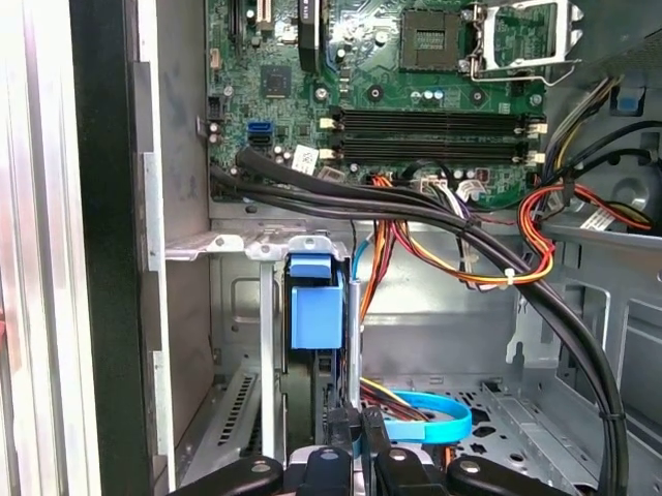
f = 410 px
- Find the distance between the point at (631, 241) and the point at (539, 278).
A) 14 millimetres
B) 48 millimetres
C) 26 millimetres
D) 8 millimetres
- B
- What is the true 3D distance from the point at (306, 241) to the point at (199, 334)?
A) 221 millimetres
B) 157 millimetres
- B
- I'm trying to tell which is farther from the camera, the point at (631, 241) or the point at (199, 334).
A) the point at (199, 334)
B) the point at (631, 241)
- A
